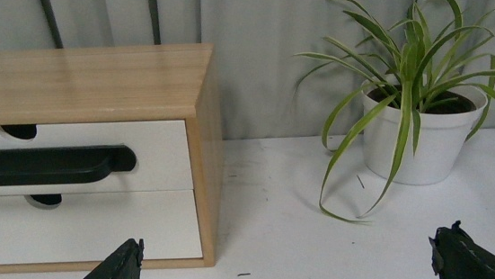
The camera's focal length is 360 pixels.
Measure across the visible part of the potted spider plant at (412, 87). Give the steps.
Actual size ~ 29.0 cm
Endpoints: (412, 3), (414, 183)
Size in the image = sqrt((414 - 412)**2 + (183 - 3)**2) = 180 px
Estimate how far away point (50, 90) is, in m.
0.38
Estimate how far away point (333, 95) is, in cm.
65.5
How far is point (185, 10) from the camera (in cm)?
54.5
